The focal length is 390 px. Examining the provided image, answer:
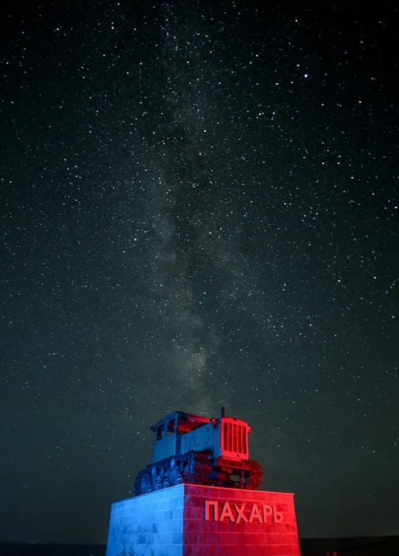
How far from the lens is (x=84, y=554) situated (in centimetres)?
5384

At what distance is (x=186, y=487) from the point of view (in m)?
12.8

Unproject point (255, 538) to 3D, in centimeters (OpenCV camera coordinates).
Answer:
(209, 1007, 1369)

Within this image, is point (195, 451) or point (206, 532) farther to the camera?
point (195, 451)

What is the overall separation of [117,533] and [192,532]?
6.94 meters

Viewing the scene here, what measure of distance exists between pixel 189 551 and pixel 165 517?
5.55ft

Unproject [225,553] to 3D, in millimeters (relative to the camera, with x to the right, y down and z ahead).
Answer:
(896, 9758, 12510)

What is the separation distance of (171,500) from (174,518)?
0.59 m

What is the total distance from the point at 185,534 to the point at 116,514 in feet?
24.2

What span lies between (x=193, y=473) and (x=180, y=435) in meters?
3.51

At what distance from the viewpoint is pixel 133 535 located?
15.0 m

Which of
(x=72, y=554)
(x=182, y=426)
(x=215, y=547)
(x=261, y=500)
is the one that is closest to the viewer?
(x=215, y=547)

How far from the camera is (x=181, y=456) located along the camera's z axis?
16.8 meters

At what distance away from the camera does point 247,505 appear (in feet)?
46.4

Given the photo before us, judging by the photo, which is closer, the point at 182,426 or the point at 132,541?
the point at 132,541

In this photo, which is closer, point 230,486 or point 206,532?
point 206,532

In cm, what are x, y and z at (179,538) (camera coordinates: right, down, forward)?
(-66, 883, 1198)

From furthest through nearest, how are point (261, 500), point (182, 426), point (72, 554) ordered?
point (72, 554)
point (182, 426)
point (261, 500)

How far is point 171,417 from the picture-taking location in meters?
20.0

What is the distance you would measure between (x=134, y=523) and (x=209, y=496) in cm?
452

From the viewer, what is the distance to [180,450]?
1839 centimetres

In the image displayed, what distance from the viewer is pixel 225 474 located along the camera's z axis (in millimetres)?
16220

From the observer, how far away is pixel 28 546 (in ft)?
229
